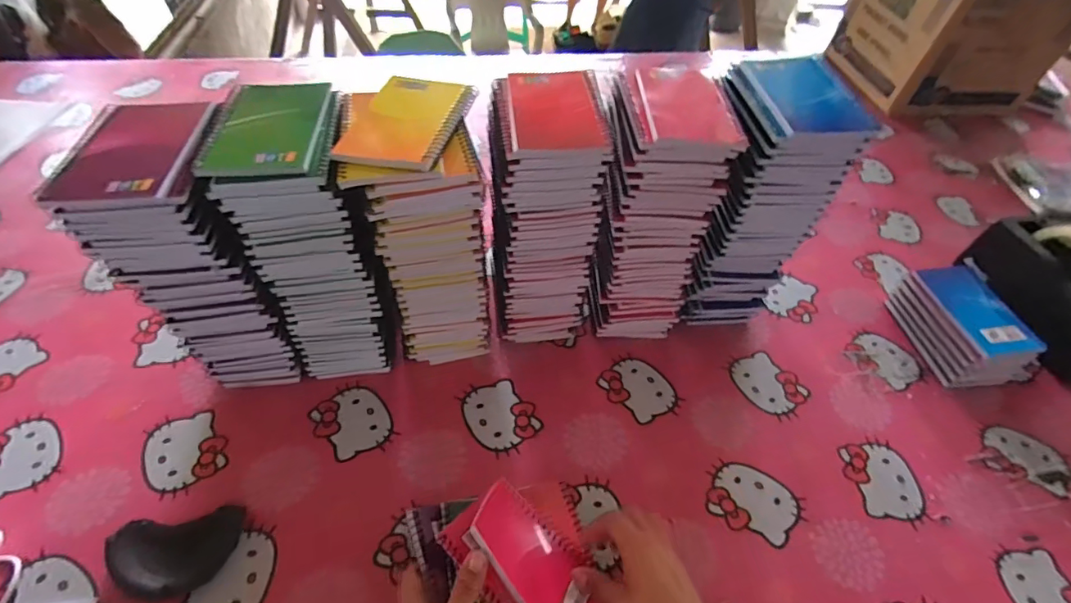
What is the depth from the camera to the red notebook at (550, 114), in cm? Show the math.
Opposite edges: (506, 121), (606, 121)
True size across the view ≈ 9.0 cm
Size in pixels = 606 − 506 = 100 px
Focal length ≈ 490 px
Distance from the camera = focal length × true size / size in pixels = 490 × 9.0 / 100 = 44.1 cm
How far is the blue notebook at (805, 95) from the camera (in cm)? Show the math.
Opposite edges: (730, 73), (880, 129)
True size across the view ≈ 15.0 cm
Size in pixels = √((880 − 730)² + (129 − 73)²) = 160 px
Distance from the camera = focal length × true size / size in pixels = 490 × 15.0 / 160 = 45.9 cm
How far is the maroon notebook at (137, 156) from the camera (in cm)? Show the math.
Opposite edges: (36, 200), (217, 104)
True size across the view ≈ 16.4 cm
Size in pixels = √((217 − 36)² + (200 − 104)²) = 205 px
Distance from the camera = focal length × true size / size in pixels = 490 × 16.4 / 205 = 39.2 cm
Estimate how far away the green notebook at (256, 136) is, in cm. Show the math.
Opposite edges: (198, 155), (324, 151)
True size across the view ≈ 10.4 cm
Size in pixels = √((324 − 198)² + (155 − 151)²) = 126 px
Distance from the camera = focal length × true size / size in pixels = 490 × 10.4 / 126 = 40.4 cm
